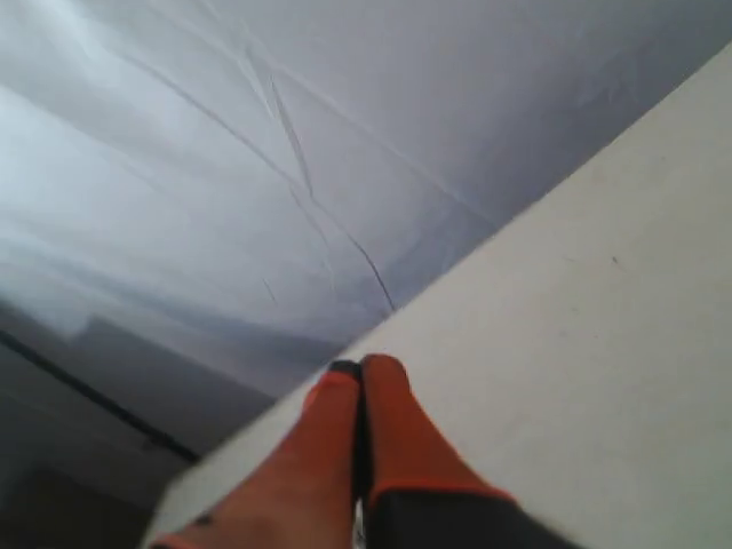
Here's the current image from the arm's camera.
Out of the spot at pixel (430, 73) and the spot at pixel (501, 455), the one further from the camera is the spot at pixel (430, 73).
Between the spot at pixel (430, 73) and the spot at pixel (650, 444), the distance is 488 mm.
Measured in 3D, the distance from the spot at pixel (299, 459) to the spot at pixel (501, 455) is 443 mm.
The direct distance between the spot at pixel (484, 327) and the spot at pixel (340, 90) works out to 350 mm.
Checking the spot at pixel (340, 90) against the spot at pixel (484, 327), the farther from the camera turns out to be the spot at pixel (340, 90).
In the depth comparison of the spot at pixel (299, 459) and the spot at pixel (650, 444), the closer one is the spot at pixel (299, 459).
Along the camera's viewing axis, the spot at pixel (492, 388) is 537 mm out.
